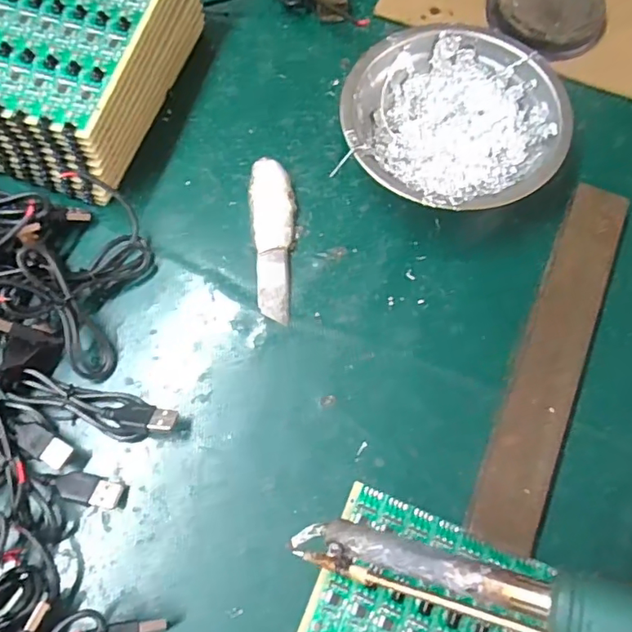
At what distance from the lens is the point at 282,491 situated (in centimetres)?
27.4

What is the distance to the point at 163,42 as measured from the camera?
1.087 ft

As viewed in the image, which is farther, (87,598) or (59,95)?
(59,95)

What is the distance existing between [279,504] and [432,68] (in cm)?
27.6

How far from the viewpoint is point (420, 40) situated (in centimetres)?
31.9

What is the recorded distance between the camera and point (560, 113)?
29.8 centimetres

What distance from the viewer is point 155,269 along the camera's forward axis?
0.31 metres

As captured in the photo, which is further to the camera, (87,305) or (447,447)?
(87,305)

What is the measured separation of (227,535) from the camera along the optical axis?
10.59 inches

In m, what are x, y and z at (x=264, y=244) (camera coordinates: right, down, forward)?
(-0.031, -0.042, 0.311)

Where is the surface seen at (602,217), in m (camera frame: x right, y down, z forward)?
(0.162, -0.056, 0.299)

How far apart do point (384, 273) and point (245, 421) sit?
116mm

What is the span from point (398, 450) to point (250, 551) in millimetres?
91

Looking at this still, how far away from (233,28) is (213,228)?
0.15m

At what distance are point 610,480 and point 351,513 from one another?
0.13m

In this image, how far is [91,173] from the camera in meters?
0.30

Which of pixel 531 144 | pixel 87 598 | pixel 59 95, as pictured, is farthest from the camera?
pixel 531 144

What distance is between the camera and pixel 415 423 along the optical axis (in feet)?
0.92

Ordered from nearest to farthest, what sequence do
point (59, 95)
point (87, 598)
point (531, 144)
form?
point (87, 598), point (59, 95), point (531, 144)

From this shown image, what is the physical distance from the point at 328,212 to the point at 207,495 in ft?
0.58

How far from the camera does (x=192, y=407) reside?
0.28 m

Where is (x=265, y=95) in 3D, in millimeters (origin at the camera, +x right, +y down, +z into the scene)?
(-34, -147, 353)
